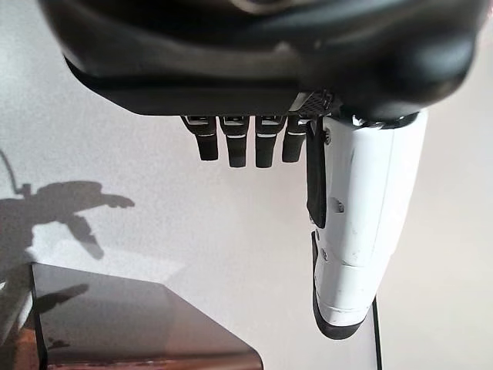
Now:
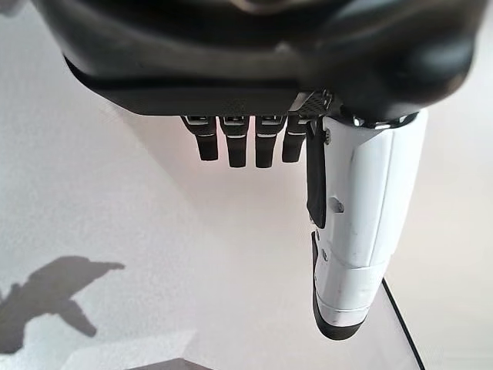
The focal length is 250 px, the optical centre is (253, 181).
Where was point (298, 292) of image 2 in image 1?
[290, 269]
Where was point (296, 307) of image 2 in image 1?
[283, 282]
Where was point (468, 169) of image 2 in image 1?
out of view
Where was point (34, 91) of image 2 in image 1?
out of view
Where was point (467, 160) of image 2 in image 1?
out of view
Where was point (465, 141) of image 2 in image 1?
out of view
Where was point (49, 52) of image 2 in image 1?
out of view
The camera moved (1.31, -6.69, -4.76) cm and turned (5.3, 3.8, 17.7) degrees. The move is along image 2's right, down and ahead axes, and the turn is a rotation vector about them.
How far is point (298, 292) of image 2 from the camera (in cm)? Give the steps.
Same point in image 1: (290, 269)
Lens distortion: small
Corrected for the turn = (290, 269) rotated by (-5.3, -3.8, -17.7) degrees = (304, 281)
Disparity in y = 281 - 292 = -11 px
Pixels from centre = 281 - 181 = 100 px
Depth = (focal length × move down - pixels from centre × move ahead) / disparity = (250 × (-6.69) - 100 × (-4.76)) / (-11) = (-1672.5 - (-476)) / (-11) = -1196.5 / (-11) = 108.8 cm
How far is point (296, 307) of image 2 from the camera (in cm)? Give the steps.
Same point in image 1: (283, 282)
Lens distortion: small
Corrected for the turn = (283, 282) rotated by (-5.3, -3.8, -17.7) degrees = (301, 296)
Disparity in y = 296 - 307 = -11 px
Pixels from centre = 296 - 181 = 115 px
Depth = (focal length × move down - pixels from centre × move ahead) / disparity = (250 × (-6.69) - 115 × (-4.76)) / (-11) = (-1672.5 - (-547.4)) / (-11) = -1125.1 / (-11) = 102.3 cm
